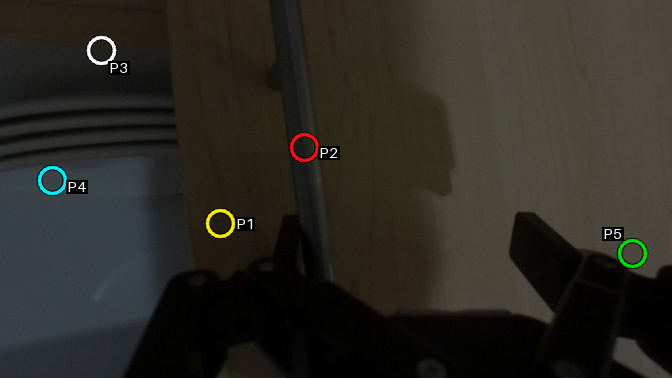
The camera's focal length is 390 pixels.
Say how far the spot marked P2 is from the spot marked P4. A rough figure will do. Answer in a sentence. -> They're about 23 cm apart.
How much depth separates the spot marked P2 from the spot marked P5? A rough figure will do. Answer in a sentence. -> The spot marked P5 sits 11 cm further back.
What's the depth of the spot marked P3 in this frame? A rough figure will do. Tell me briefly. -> 16 cm.
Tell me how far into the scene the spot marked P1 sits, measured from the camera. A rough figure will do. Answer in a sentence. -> The depth is 16 cm.
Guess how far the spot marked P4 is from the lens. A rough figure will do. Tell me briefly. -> Depth: 28 cm.
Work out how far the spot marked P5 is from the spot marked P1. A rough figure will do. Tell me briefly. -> approx 26 cm
